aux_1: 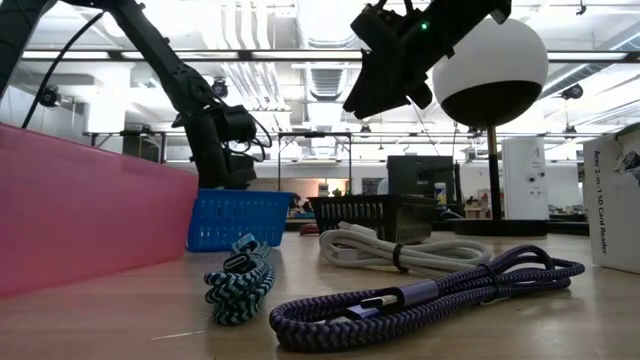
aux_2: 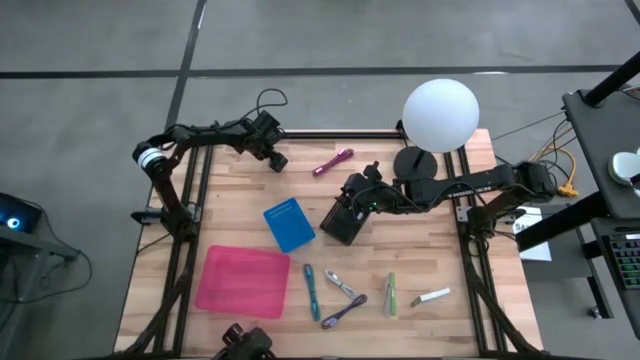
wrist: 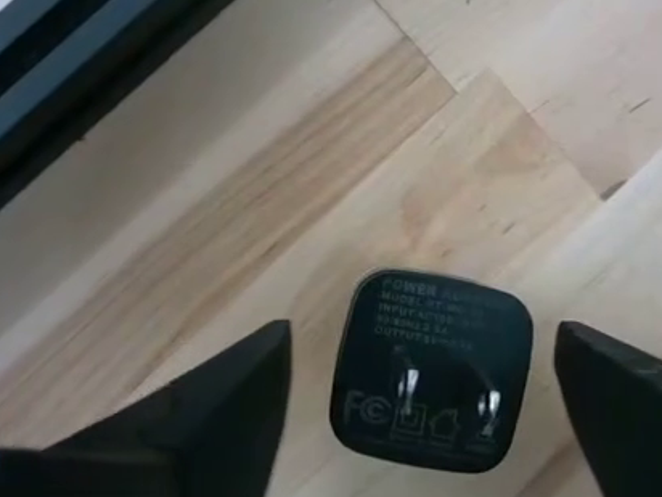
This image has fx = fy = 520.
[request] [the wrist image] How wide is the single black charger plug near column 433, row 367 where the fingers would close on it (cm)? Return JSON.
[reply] {"result_cm": 3.2}
